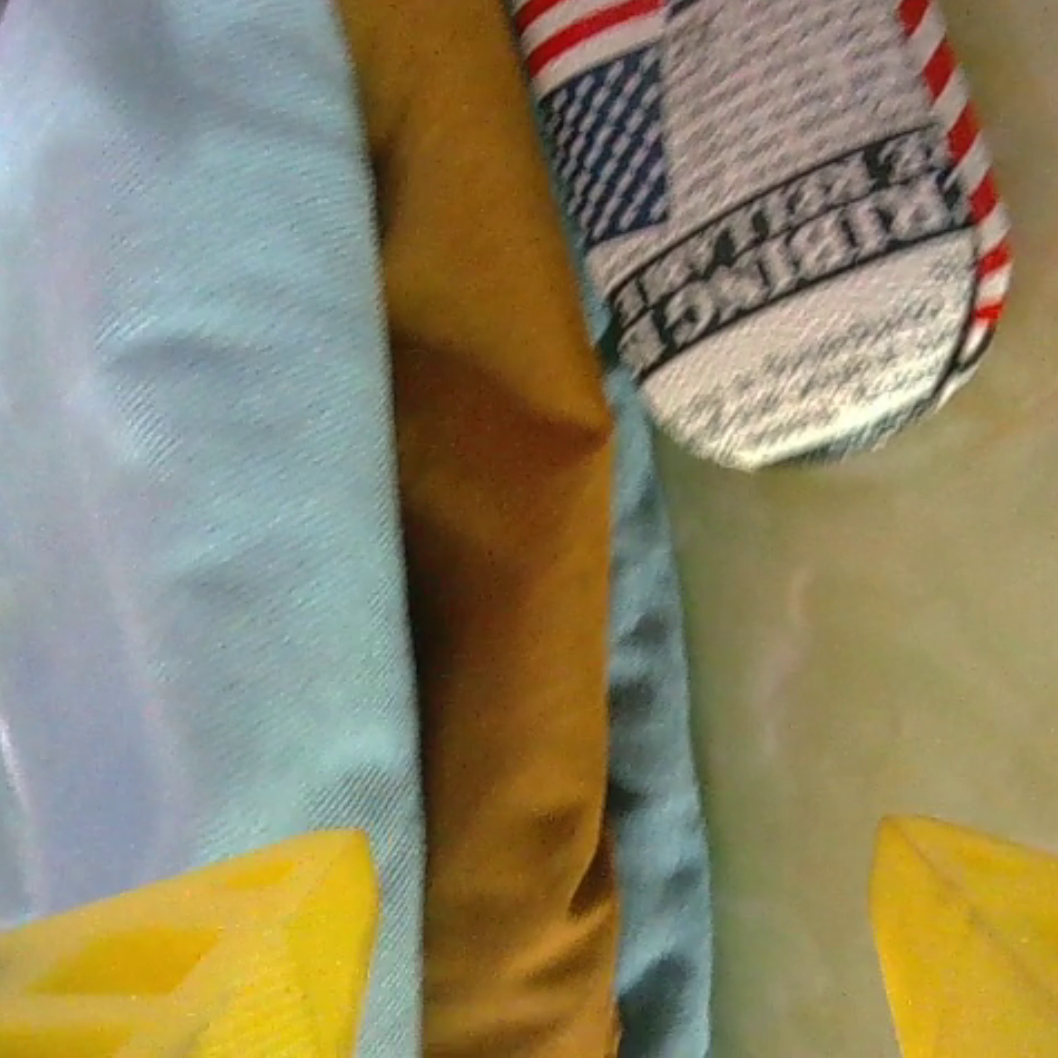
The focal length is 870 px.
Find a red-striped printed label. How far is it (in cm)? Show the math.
Pixel: (780, 234)
Edges: (585, 248), (980, 132)
Apparent size = √((980 - 585)² + (248 - 132)²) = 412 px
True size ≈ 6.1 cm
Distance = focal length · true size / apparent size = 870 · 6.1 / 412 = 12.9 cm
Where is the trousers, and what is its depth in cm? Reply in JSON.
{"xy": [157, 435], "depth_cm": 12.8}
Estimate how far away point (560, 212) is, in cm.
14.7
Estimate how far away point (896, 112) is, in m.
0.11
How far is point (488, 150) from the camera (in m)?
0.14
